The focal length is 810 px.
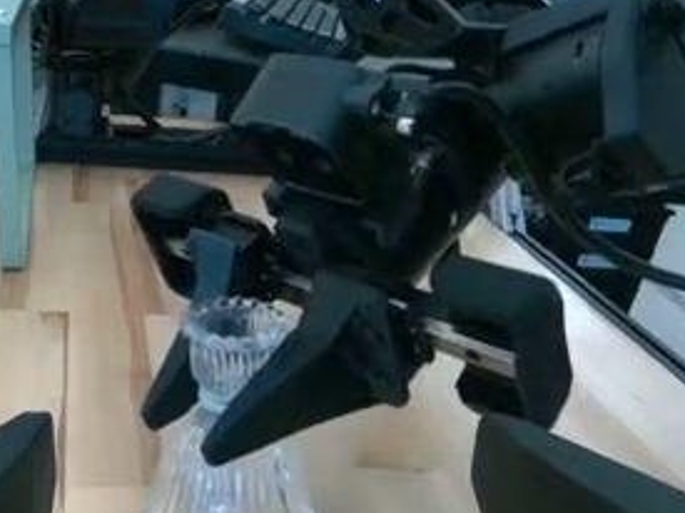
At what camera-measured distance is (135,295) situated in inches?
18.61

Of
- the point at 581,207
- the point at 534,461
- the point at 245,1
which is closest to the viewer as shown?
the point at 534,461

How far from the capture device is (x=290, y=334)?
26.6 cm

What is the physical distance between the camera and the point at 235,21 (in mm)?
901

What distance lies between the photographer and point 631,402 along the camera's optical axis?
18.67 inches

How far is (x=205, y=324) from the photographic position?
0.880 feet

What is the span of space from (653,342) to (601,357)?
5.8cm

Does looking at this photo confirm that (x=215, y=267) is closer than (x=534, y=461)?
No

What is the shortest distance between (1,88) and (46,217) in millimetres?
142

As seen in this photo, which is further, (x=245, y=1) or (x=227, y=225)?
(x=245, y=1)

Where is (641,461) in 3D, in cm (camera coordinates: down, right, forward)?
(10.1, 14.3, 42.0)

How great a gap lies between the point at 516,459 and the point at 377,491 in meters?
0.27

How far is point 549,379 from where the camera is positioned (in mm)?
278

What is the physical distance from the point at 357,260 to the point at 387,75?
65 mm

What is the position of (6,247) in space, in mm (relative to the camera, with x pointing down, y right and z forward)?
(-6, -203, 462)

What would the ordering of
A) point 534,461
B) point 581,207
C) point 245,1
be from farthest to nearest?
1. point 245,1
2. point 581,207
3. point 534,461

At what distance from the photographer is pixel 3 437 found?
0.292 feet

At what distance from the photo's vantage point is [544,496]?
0.308ft

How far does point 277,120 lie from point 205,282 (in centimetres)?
6.4

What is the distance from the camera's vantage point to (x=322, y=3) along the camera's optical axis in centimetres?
99.7

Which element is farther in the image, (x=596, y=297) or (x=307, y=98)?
(x=596, y=297)

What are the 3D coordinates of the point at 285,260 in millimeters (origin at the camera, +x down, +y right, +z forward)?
(2, -22, 304)

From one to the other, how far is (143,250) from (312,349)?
11.81 inches
